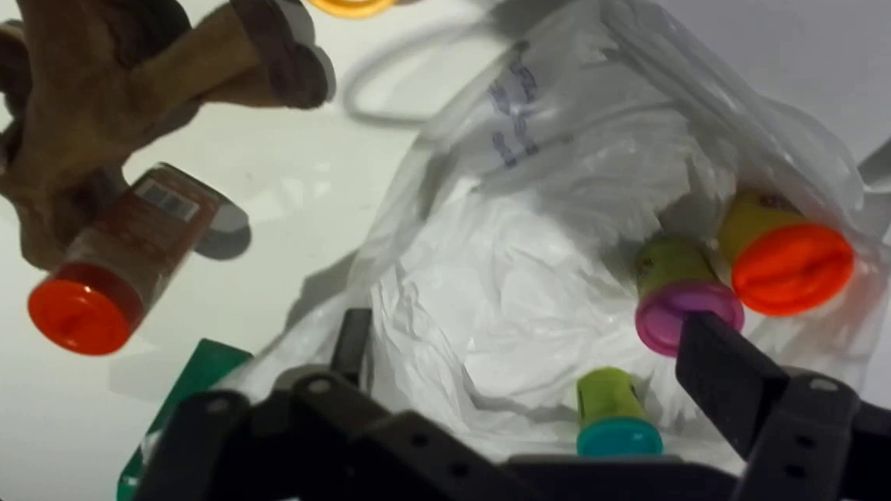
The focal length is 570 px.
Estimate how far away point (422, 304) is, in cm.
35.9
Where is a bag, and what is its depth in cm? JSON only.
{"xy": [589, 151], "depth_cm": 29.2}
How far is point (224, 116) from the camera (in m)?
0.30
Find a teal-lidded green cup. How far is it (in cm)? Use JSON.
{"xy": [621, 433], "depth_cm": 34.0}
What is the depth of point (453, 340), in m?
0.38
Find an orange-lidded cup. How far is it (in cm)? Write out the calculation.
Location: (790, 257)
Opposite edges: (749, 306), (805, 216)
Size in pixels = sqrt((805 - 749)^2 + (306 - 216)^2) = 106 px
Physical size: about 5.0 cm
Distance from the camera = focal length * physical size / size in pixels = 570 * 5.0 / 106 = 26.9 cm
